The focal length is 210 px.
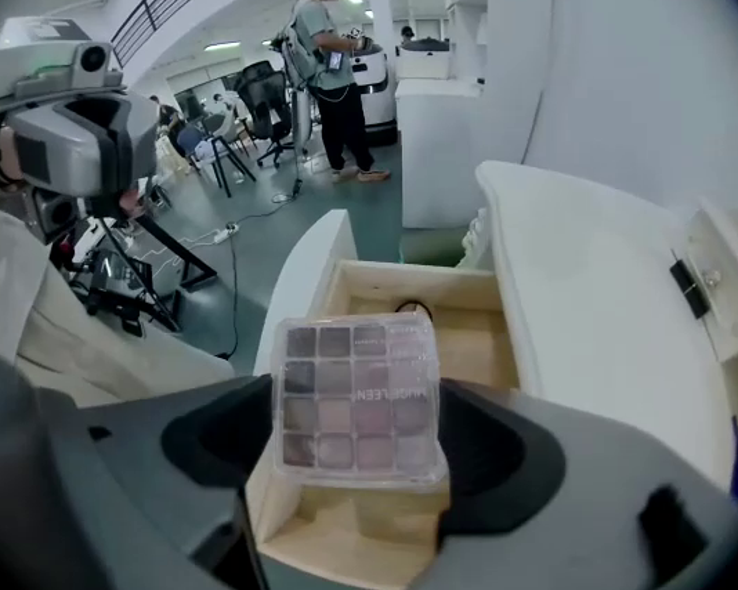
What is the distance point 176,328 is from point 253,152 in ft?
9.009

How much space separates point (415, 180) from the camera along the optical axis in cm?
99.2

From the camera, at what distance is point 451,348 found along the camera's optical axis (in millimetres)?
264

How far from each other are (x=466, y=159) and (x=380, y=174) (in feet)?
3.002

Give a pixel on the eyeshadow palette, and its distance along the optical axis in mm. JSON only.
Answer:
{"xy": [357, 395], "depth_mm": 88}

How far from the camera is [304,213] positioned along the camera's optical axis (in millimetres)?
1524

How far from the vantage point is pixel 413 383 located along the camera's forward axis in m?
0.090

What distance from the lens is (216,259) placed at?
1.386 meters

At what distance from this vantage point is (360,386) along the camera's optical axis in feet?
0.293

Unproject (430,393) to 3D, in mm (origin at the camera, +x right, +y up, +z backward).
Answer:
(28, -44, -89)

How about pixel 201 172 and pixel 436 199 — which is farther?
pixel 201 172

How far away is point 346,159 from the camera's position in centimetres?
190.0

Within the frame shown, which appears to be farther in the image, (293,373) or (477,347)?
(477,347)

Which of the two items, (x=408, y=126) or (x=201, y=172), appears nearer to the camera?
(x=408, y=126)

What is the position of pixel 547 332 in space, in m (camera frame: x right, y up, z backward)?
(0.127, -0.028, -0.124)

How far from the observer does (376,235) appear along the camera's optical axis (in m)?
1.294

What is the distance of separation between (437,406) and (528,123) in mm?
1145

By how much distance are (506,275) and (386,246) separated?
111.7 centimetres

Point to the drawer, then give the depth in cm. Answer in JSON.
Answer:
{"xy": [477, 329], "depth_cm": 27.2}
